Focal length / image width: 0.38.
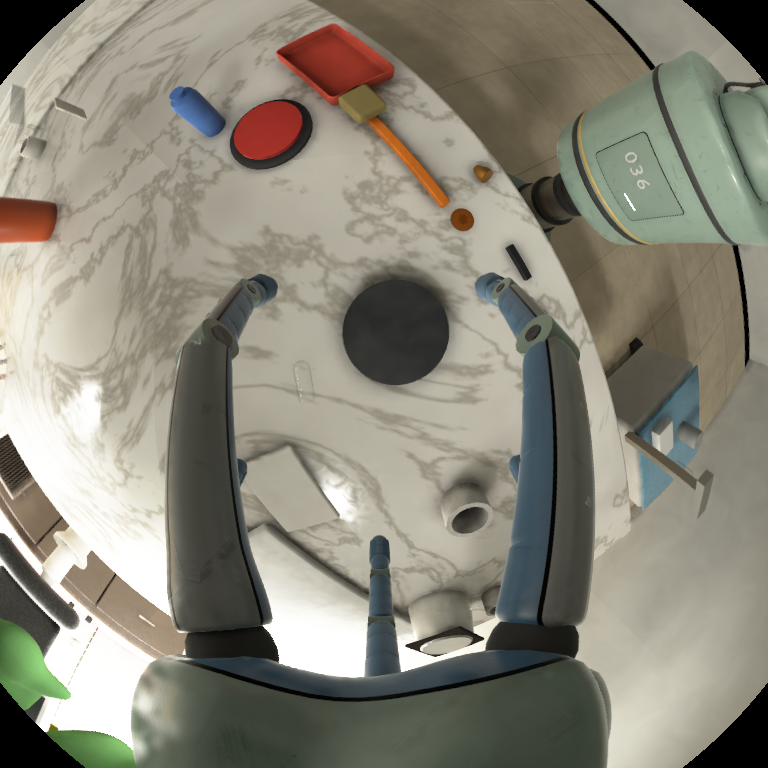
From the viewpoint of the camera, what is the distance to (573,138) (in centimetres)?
30.1

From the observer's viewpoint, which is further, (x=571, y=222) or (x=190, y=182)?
(x=571, y=222)

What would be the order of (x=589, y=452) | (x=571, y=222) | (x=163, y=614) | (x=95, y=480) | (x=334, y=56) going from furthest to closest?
(x=163, y=614) → (x=571, y=222) → (x=95, y=480) → (x=334, y=56) → (x=589, y=452)

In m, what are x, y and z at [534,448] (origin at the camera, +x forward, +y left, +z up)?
(0.048, -0.028, -0.012)

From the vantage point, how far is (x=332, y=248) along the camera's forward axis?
382 mm

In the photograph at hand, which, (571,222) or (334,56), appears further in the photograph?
(571,222)

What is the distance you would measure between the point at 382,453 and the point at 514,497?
0.990 feet

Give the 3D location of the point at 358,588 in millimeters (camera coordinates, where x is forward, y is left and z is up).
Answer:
(617, 65, -518)

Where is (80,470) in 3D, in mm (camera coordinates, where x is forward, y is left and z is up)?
(497, 887, -253)

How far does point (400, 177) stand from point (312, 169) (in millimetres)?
130

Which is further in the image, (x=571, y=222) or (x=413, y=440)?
(x=571, y=222)

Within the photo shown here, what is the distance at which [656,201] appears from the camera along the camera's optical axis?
0.223 m

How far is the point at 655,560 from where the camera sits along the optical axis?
130.2 centimetres

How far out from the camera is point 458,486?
20.00 inches

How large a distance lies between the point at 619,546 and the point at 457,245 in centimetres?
280.0

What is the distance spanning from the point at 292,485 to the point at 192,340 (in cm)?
48.3

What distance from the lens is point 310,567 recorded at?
554 millimetres

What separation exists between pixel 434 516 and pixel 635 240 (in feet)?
2.181

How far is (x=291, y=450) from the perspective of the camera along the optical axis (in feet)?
1.532

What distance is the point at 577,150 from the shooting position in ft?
0.992

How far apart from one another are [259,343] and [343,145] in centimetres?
33.0

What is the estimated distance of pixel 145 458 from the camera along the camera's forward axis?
0.482 meters

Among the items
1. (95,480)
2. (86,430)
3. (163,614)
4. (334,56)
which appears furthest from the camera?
(163,614)
